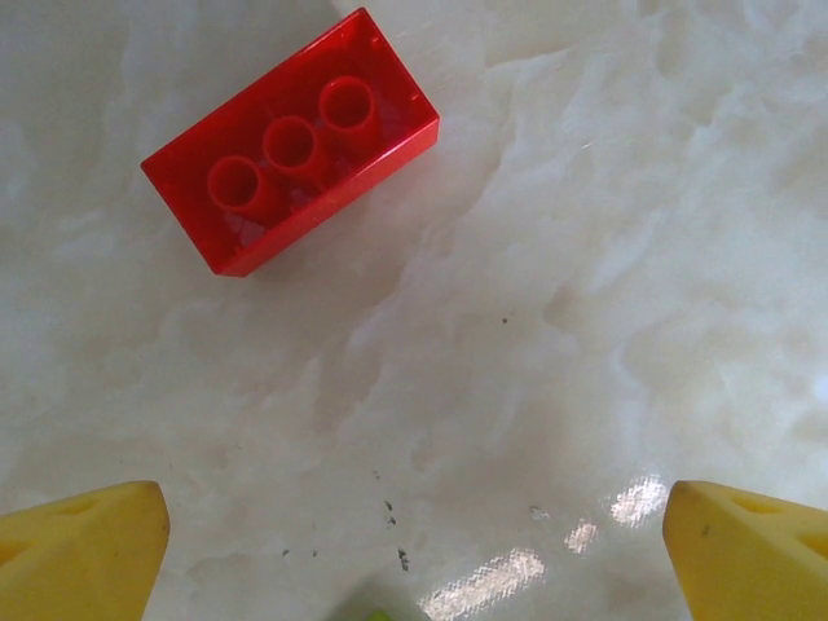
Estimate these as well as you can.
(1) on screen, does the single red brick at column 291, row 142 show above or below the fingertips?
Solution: Above
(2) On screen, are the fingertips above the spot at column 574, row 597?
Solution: Yes
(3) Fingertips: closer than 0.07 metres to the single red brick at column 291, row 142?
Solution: No
